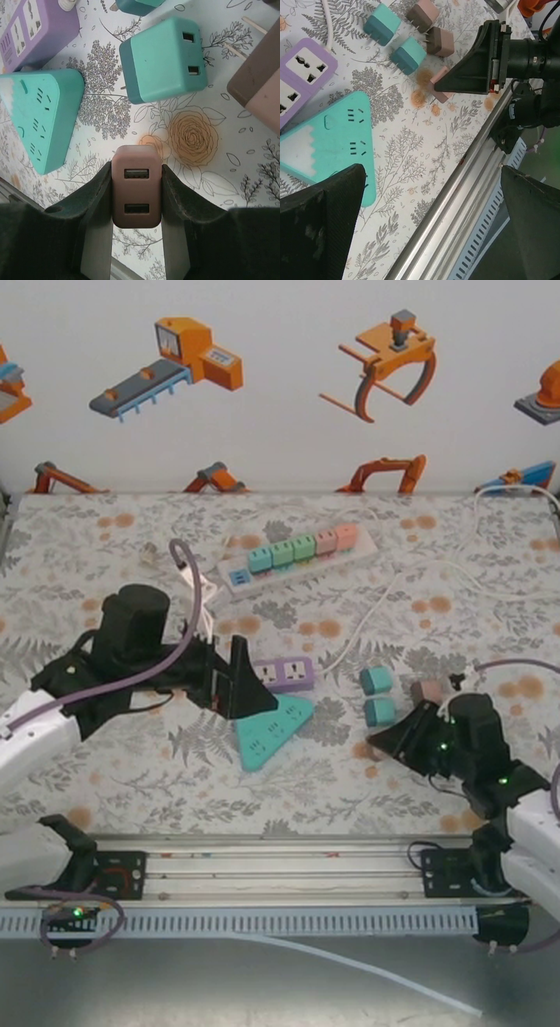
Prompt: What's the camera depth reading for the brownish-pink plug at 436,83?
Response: Approximately 345 millimeters.

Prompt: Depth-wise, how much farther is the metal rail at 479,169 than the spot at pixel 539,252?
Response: Roughly 356 millimeters.

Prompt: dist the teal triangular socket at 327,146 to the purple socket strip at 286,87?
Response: That's roughly 78 millimeters.

